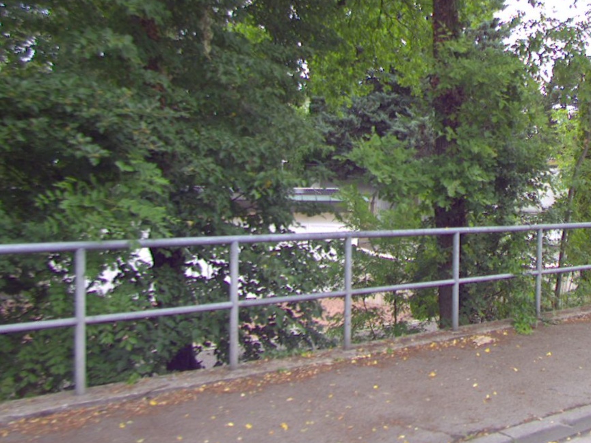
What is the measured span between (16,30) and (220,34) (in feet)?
6.63

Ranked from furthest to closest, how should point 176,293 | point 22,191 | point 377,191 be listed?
point 377,191 → point 176,293 → point 22,191

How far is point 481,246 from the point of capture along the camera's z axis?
25.1 ft

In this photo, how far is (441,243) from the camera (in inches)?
281

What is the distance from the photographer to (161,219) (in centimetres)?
579

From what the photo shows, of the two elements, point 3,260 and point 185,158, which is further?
point 185,158

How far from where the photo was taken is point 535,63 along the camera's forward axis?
274 inches

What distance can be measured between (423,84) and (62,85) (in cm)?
378

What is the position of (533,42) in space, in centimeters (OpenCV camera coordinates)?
(259, -188, 709)

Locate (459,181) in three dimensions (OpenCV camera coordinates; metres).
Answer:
(1.64, -0.38, 6.62)

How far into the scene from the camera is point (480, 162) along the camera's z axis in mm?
6710

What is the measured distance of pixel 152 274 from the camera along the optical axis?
5787mm

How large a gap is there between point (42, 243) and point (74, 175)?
98cm

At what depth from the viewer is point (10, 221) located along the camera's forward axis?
5077mm

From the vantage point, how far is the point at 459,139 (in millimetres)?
6891

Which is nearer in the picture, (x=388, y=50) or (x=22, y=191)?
(x=22, y=191)

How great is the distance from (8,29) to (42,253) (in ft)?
10.4

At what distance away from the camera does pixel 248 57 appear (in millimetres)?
6182

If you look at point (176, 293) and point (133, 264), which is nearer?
point (176, 293)

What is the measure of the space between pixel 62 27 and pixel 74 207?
2.69 meters

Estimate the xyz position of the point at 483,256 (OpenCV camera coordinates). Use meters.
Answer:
(2.32, 0.41, 8.14)

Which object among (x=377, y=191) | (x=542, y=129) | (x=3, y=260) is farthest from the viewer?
(x=542, y=129)

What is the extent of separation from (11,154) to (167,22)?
1.96m
